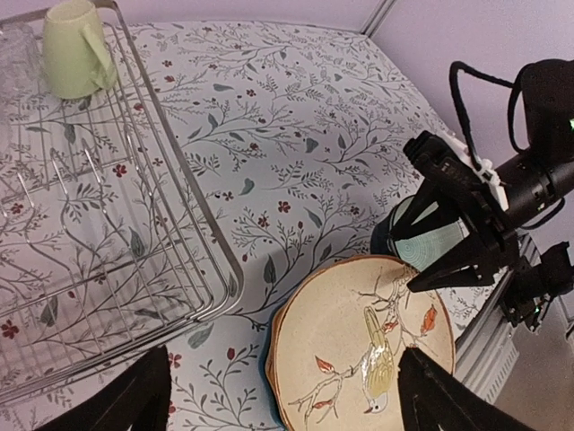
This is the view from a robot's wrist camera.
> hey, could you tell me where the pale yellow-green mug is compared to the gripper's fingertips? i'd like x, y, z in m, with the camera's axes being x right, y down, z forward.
[-0.227, -0.212, 0.164]
